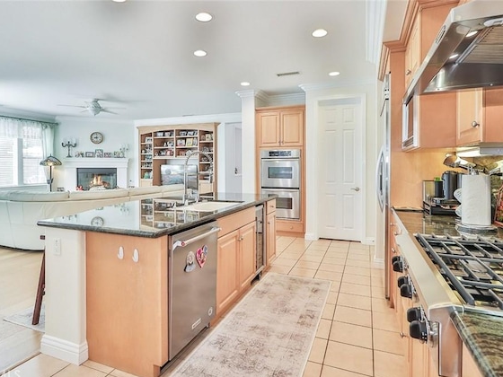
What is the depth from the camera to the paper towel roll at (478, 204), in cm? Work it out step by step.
Edge pixels: (476, 174), (476, 228)
Real size across the view: about 29.7 cm
Size in the image = 228 - 174 = 54 px
Focal length: about 310 px
Depth = focal length * real size / size in the image = 310 * 29.7 / 54 = 170.5 cm
